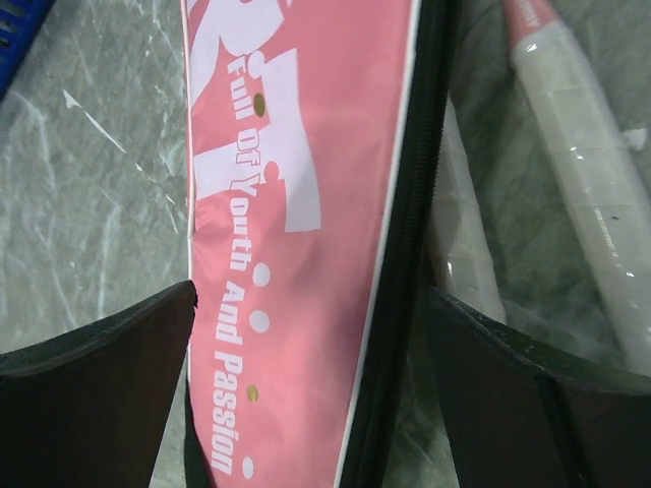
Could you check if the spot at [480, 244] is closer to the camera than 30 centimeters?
Yes

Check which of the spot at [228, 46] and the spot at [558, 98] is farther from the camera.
spot at [228, 46]

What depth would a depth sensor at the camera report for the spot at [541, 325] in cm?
17.7

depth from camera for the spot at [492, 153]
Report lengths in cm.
18.8

